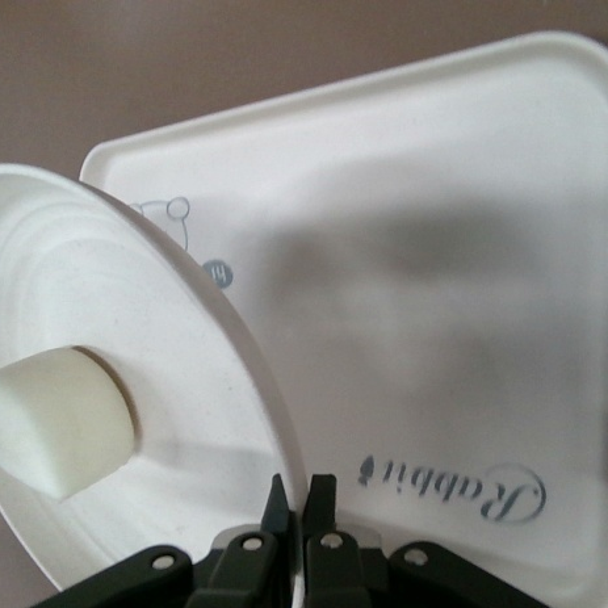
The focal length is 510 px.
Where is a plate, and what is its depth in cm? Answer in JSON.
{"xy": [163, 317], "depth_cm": 16.7}
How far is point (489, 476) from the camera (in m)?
0.212
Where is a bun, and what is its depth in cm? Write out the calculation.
Location: (47, 422)
Endpoints: (22, 360), (85, 487)
Span in pixels = √((85 - 22)² + (487 - 360)²) = 142 px
True span ≈ 5.1 cm
Depth = focal length × true span / span in pixels = 510 × 5.1 / 142 = 18.3 cm
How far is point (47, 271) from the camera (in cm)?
18.7
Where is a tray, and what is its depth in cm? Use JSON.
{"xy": [465, 261], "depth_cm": 20.1}
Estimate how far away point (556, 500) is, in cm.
19.9
